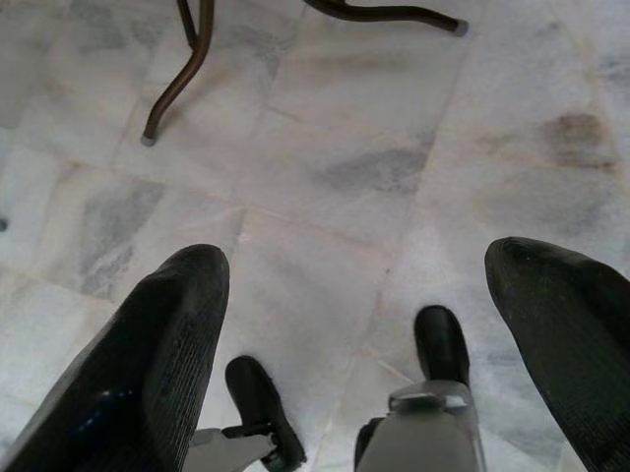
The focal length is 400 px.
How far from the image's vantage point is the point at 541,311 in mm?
77

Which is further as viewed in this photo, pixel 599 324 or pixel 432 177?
pixel 432 177

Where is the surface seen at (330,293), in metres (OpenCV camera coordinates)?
(0.024, 0.101, 0.670)

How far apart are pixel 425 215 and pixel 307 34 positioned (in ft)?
1.41

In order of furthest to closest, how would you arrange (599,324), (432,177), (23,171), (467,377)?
(23,171), (432,177), (467,377), (599,324)

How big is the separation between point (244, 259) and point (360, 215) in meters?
0.22

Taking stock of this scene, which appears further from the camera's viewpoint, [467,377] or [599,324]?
[467,377]

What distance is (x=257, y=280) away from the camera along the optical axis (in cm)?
70.2

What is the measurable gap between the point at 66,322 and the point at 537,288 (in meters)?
0.89

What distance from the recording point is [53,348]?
0.77 metres

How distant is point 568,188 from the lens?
0.62 m

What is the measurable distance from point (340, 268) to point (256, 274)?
15.0cm

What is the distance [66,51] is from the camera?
35.81 inches

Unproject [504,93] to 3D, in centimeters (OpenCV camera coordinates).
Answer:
(31.9, -23.7, 67.1)

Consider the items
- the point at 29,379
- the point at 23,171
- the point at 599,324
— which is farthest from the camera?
the point at 23,171

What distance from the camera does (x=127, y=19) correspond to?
892 mm

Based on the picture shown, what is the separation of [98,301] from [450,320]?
645 millimetres

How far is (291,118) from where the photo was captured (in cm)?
74.8

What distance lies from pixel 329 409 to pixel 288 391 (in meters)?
0.07

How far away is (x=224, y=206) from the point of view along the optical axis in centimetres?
74.3

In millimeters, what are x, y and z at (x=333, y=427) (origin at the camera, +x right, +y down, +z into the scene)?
(27, 308, 633)

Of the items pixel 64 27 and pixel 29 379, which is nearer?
pixel 29 379

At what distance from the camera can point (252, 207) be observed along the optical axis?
28.74 inches
